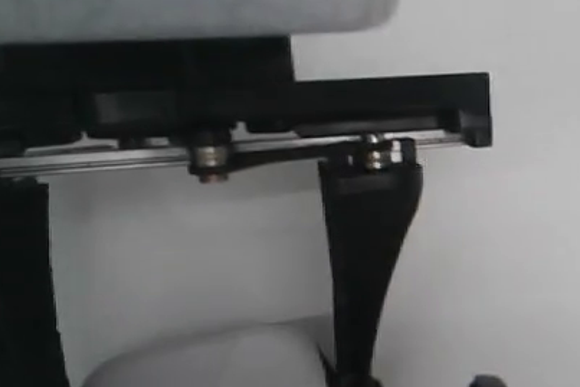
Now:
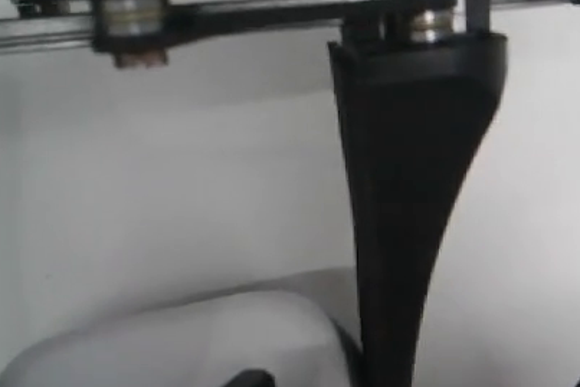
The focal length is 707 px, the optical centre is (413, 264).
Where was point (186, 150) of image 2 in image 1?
[216, 237]
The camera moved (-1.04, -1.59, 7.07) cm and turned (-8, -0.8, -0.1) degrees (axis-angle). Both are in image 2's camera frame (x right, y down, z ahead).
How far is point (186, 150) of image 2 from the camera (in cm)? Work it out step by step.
Match in image 1: (216, 237)
Lens distortion: small
Without the rotation = (216, 237) rotated by (8, 0.8, 0.1) degrees = (224, 137)
Parallax in x = 224 - 186 = 38 px
Pixels from centre = 224 - 413 = -189 px
Depth = (focal length * move right - pixels from centre * move ahead) / parallax = (707 * (-1.04) - (-189) * 7.07) / 38 = (-735.28 - (-1336.23)) / 38 = 600.95 / 38 = 15.8 cm
